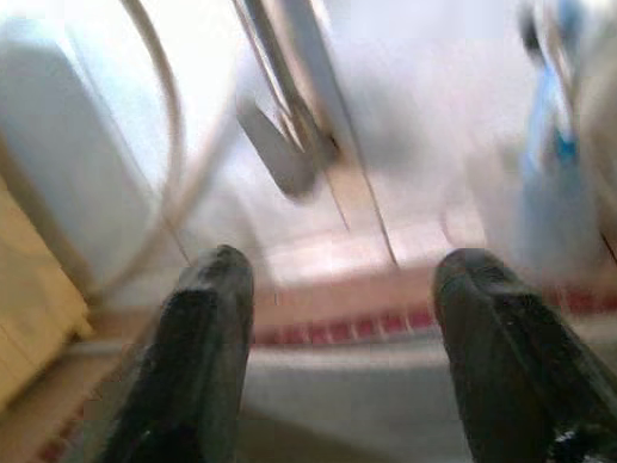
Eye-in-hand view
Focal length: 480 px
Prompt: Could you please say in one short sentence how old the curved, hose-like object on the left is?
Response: I'm sorry, but I can't tell its age from the photo.

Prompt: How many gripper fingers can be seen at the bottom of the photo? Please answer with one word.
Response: Two

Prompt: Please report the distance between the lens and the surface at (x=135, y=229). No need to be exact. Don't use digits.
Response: Four hundred fifty-eight millimetres

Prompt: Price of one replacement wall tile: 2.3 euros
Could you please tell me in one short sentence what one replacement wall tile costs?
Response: One replacement wall tile costs 2.3 euros.

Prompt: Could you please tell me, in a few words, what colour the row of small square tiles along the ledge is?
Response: Dark red

